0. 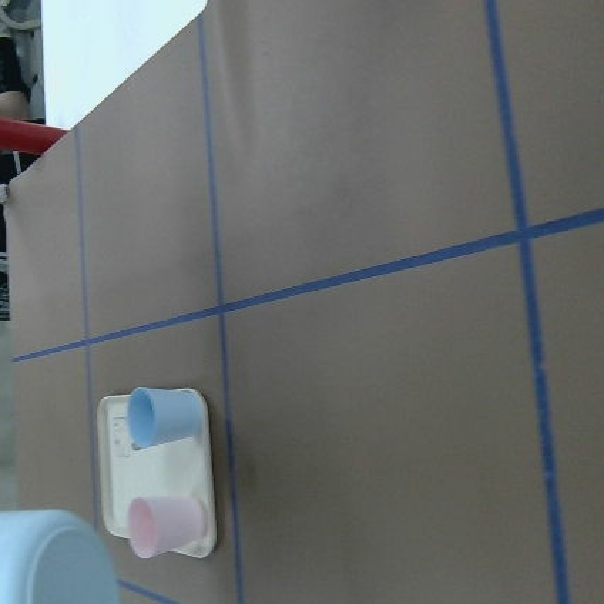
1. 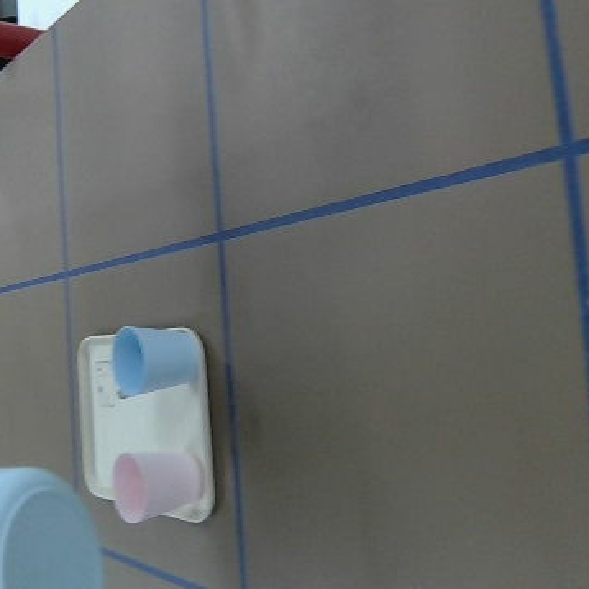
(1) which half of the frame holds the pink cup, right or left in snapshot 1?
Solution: left
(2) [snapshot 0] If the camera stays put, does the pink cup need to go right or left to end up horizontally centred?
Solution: right
